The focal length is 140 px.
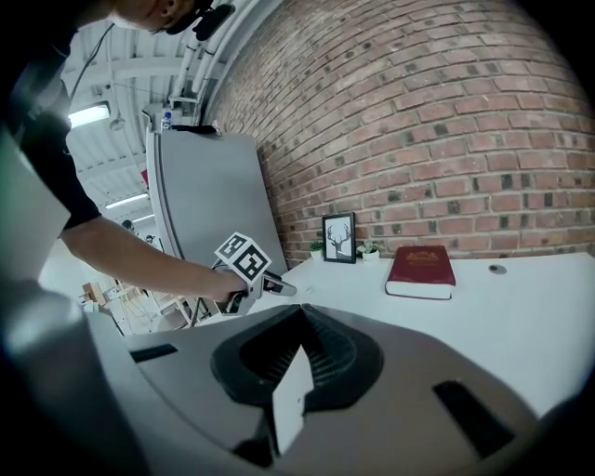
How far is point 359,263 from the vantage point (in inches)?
20.47

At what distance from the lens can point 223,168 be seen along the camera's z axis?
59.1cm

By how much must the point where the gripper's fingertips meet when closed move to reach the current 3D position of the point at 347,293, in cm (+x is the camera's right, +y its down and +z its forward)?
(13.7, 10.7, 26.6)

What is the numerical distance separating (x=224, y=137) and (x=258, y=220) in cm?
48.0

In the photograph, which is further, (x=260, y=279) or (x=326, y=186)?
(x=326, y=186)

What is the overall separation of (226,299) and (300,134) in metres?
0.70

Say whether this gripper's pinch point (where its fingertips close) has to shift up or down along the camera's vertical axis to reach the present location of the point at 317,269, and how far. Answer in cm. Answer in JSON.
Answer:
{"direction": "down", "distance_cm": 8.3}

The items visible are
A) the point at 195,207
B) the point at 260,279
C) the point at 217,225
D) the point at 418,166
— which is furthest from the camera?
the point at 217,225

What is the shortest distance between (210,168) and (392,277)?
2.629 ft

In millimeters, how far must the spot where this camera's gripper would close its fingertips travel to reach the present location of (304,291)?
359

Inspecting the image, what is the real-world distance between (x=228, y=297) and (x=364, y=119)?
2.174 ft

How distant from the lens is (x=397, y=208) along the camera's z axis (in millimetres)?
424

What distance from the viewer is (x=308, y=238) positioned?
2.482ft

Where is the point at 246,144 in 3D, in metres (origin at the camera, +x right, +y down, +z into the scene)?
(-0.302, -0.512, 0.674)

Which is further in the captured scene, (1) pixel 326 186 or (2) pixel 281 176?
(2) pixel 281 176

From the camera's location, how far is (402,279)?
11.29 inches

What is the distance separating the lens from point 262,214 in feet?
2.46

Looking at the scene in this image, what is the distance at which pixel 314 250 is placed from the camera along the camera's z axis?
2.195 ft

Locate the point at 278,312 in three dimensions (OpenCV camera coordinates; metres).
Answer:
(-0.016, 0.054, 0.092)

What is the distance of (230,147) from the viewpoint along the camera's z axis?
23.91 inches

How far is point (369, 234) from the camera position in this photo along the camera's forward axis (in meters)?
0.52

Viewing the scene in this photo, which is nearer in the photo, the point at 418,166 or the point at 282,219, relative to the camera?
the point at 418,166

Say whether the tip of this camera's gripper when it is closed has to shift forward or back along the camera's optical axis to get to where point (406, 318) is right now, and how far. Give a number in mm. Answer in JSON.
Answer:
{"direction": "forward", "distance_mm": 119}

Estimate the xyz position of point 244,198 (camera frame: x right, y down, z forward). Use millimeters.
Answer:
(-288, -193, 670)

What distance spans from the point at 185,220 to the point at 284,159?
0.56m

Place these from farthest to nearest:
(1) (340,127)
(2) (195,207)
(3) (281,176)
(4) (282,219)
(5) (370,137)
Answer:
(4) (282,219), (3) (281,176), (2) (195,207), (1) (340,127), (5) (370,137)

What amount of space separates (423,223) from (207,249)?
826mm
